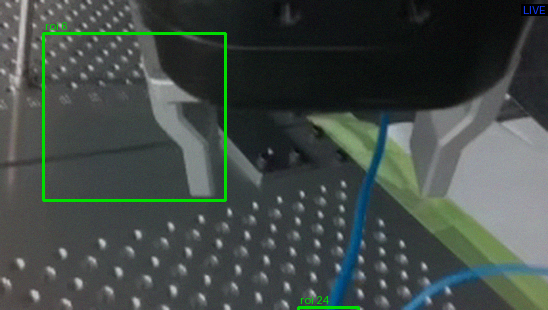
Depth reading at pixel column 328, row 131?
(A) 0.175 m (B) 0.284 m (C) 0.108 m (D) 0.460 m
D
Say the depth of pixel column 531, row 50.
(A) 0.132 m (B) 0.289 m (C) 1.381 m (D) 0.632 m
D
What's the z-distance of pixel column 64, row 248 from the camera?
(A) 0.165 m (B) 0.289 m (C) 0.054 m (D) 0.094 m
B
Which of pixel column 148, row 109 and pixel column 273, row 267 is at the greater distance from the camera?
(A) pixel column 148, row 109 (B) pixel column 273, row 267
A
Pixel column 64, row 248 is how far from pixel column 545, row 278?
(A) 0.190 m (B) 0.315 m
B
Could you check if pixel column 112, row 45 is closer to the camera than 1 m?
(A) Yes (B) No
A
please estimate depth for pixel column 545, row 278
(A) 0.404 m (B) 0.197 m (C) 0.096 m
A
